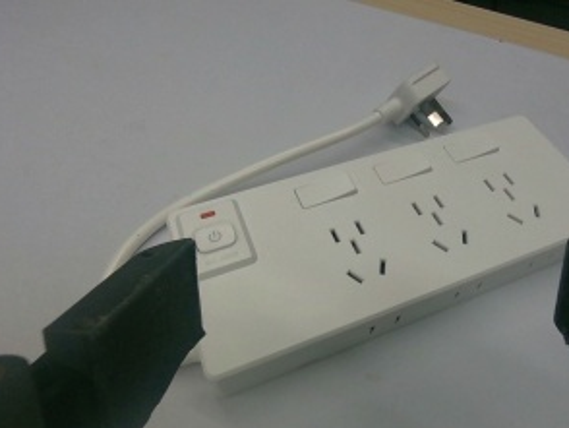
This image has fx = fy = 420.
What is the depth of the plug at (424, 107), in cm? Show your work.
Actual span ≈ 3.6 cm
Edges: (407, 79), (438, 129)
Span in pixels = √((438 − 407)² + (129 − 79)²) = 59 px
Distance from the camera = focal length × actual span / span in pixels = 420 × 3.6 / 59 = 25.6 cm
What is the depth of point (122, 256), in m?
0.203
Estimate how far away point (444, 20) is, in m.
0.395
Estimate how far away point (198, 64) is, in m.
0.306
